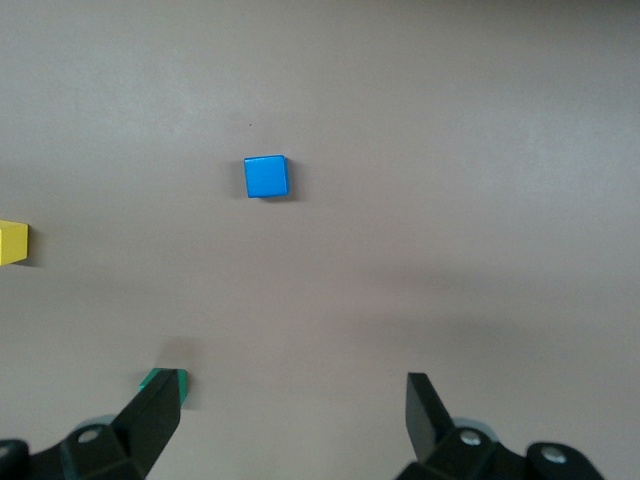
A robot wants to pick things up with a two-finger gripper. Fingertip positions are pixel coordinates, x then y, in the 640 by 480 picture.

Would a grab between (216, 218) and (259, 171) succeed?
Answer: No

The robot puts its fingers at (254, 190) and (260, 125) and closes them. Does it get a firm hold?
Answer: No

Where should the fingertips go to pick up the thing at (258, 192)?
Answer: [[241, 178], [296, 174]]

